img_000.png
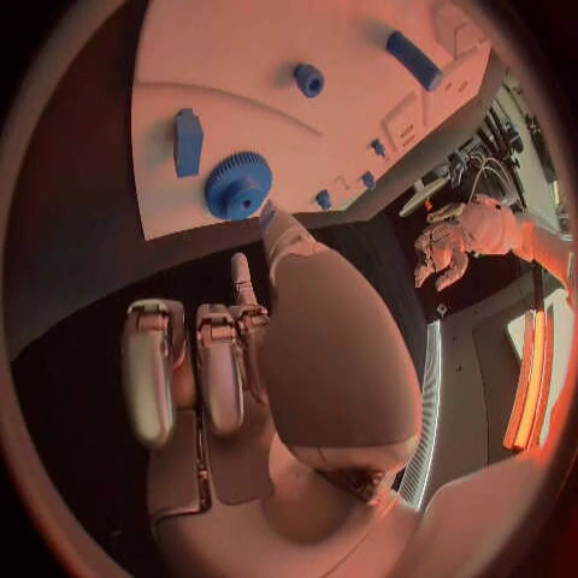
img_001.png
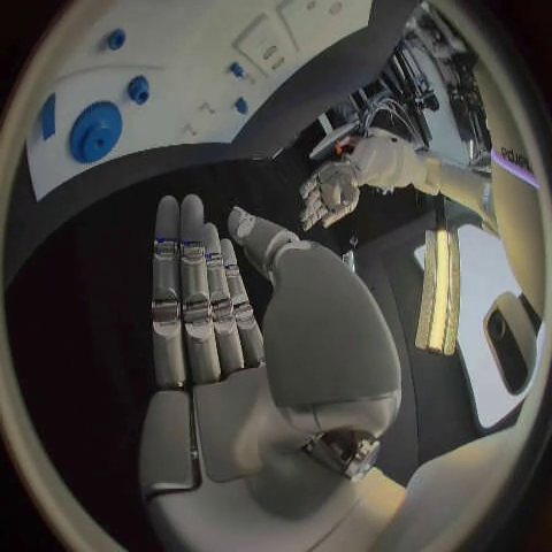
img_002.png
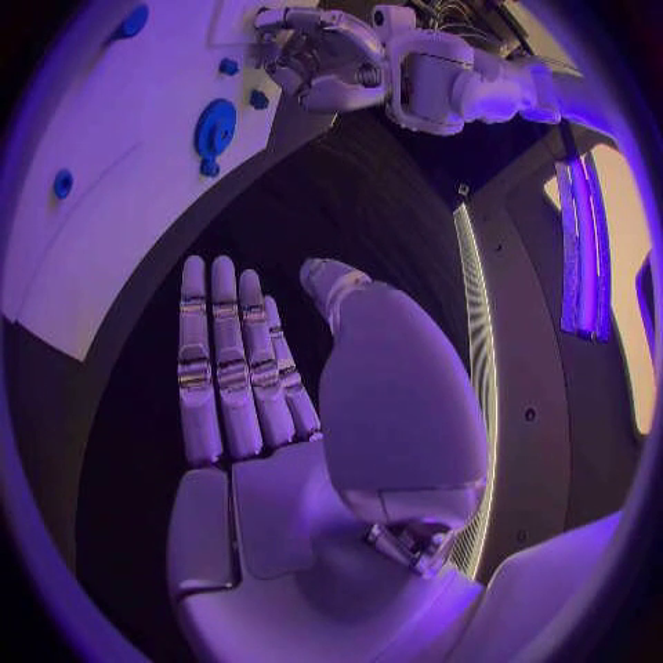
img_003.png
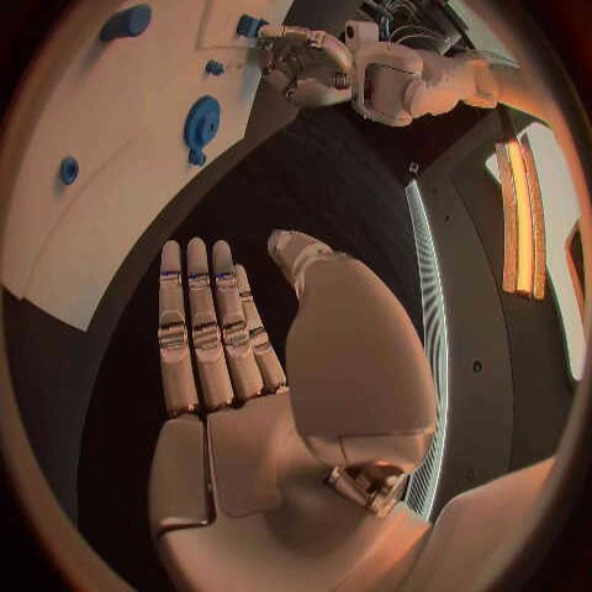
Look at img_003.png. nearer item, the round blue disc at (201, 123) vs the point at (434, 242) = round blue disc at (201, 123)
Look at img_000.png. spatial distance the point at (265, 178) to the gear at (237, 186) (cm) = 2.7
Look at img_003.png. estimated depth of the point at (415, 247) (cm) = 151.5
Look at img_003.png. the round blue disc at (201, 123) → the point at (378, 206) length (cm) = 158.8
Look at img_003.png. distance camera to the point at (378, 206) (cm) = 134.2
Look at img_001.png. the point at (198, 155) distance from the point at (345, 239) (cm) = 283.6
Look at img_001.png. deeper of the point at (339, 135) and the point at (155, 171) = point at (339, 135)
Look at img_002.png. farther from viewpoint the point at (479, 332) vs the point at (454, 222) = point at (454, 222)
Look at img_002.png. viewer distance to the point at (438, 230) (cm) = 154.7
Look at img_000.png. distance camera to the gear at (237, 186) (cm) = 11.4
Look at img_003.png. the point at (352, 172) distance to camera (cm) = 132.0
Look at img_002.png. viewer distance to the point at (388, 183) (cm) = 131.0
